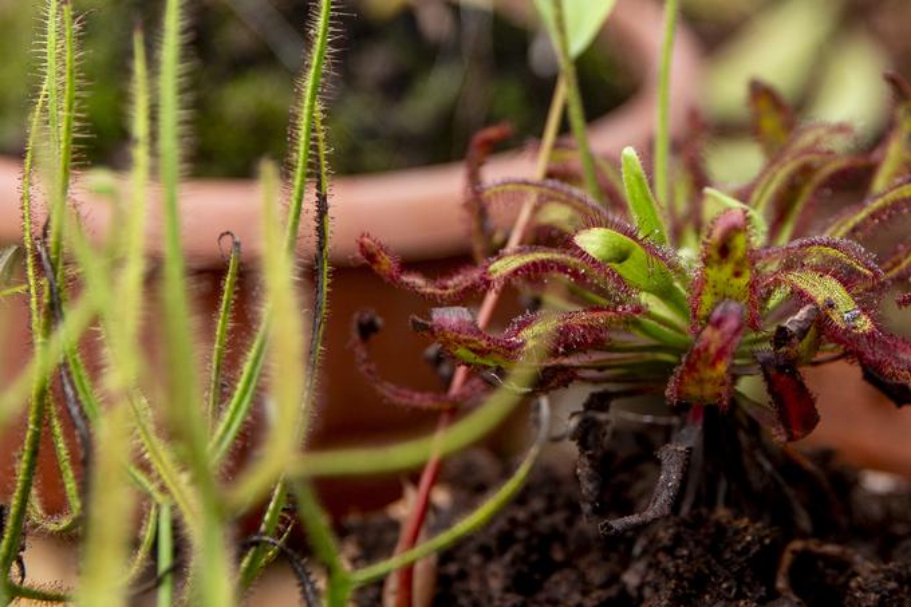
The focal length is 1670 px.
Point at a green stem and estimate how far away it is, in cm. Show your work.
Pixel: (425, 444)
Opposite edges: (291, 476), (532, 379)
Apparent size = √((532 - 291)² + (476 - 379)²) = 260 px
Actual size ≈ 3.6 cm
Distance = focal length × actual size / apparent size = 1670 × 3.6 / 260 = 23.1 cm
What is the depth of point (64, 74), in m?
0.230
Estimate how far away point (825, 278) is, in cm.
24.4
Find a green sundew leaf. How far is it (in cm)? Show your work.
Pixel: (279, 353)
Opposite edges: (257, 497), (276, 168)
Apparent size = √((276 - 257)² + (497 - 168)²) = 330 px
Actual size ≈ 3.9 cm
Distance = focal length × actual size / apparent size = 1670 × 3.9 / 330 = 19.7 cm
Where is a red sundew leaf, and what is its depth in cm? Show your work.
Pixel: (521, 332)
Opposite edges: (417, 330), (642, 308)
Apparent size = √((642 - 417)² + (330 - 308)²) = 226 px
Actual size ≈ 3.4 cm
Distance = focal length × actual size / apparent size = 1670 × 3.4 / 226 = 25.1 cm
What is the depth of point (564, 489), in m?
0.327
